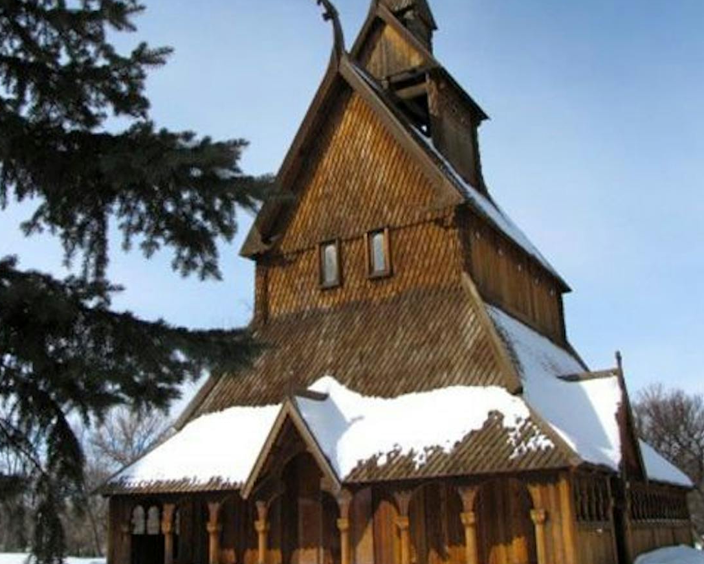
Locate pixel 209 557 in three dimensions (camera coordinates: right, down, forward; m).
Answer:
(-3.33, 6.44, 19.91)

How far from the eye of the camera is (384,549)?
1801 cm

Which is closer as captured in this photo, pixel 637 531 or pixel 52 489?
pixel 52 489

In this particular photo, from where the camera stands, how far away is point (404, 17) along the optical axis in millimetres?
29746

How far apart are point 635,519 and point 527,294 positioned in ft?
23.1

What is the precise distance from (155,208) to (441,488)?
1348cm

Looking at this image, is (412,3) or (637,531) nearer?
(637,531)

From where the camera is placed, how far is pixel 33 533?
5083 millimetres

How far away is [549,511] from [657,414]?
154 ft

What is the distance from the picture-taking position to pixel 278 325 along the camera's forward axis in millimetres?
23336

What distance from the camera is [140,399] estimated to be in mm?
5347

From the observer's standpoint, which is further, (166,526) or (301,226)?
(301,226)

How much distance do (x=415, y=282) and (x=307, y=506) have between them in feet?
20.1

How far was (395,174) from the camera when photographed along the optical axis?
74.0 feet

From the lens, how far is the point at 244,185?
518cm

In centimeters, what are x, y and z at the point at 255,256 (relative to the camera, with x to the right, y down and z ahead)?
(-278, -74, 2434)

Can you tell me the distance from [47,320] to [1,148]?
3.44 ft

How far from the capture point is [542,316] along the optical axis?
87.7 feet

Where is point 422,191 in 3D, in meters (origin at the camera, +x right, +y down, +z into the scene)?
(1.82, -2.31, 21.91)

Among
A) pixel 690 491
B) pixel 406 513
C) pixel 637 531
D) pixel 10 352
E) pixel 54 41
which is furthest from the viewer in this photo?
pixel 690 491

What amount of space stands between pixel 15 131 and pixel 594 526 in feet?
50.4

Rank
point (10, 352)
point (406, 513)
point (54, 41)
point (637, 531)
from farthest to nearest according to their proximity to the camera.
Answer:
point (637, 531), point (406, 513), point (54, 41), point (10, 352)

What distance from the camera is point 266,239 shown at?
79.6 ft
